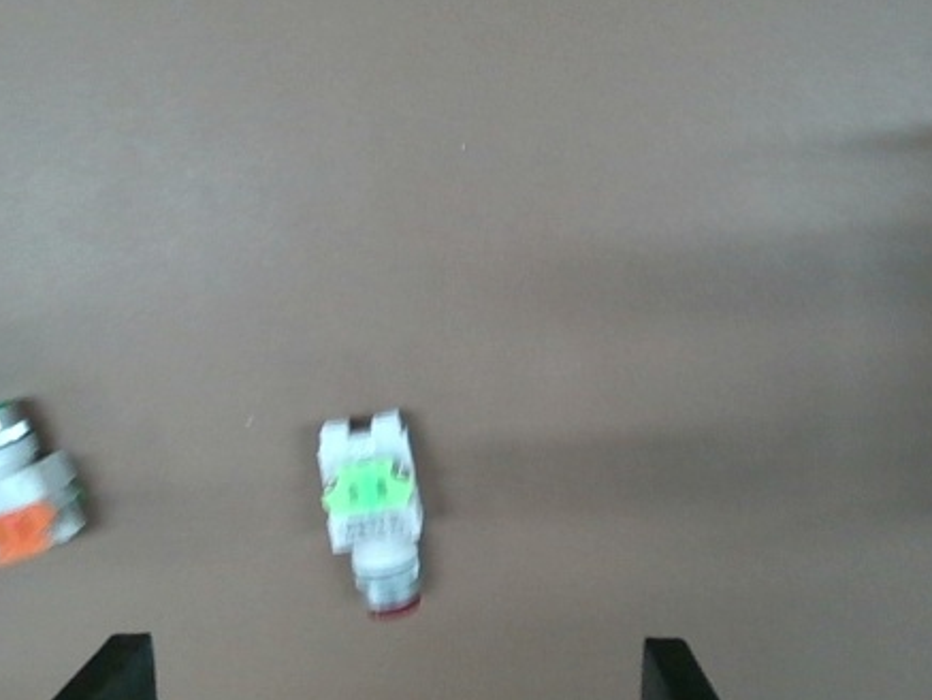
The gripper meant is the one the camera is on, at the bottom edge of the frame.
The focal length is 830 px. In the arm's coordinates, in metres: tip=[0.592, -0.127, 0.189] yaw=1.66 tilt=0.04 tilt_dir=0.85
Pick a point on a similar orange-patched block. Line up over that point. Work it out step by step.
Similar orange-patched block: pixel (11, 491)
Where the gripper would land: (412, 473)
Gap right in the image: about -0.162 m
Gap up in the image: about -0.003 m
Image right, in the arm's axes = (cos(yaw), sin(yaw)) = (cos(1.66), sin(1.66)) = (-0.089, 0.996)
Image up, in the arm's axes = (-sin(yaw), cos(yaw)) = (-0.996, -0.089)
Move = gap right * image right + gap up * image up = -0.162 * (-0.089, 0.996) + (-0.003) * (-0.996, -0.089) = (0.017, -0.161) m
Target = tip + move = (0.592, -0.127) + (0.017, -0.161) = (0.609, -0.288) m
Length of the move = sqrt(0.017^2 + (-0.161)^2) = 0.162 m
Lined up before moving (within 0.02 m)? 0.162 >= 0.02, so no
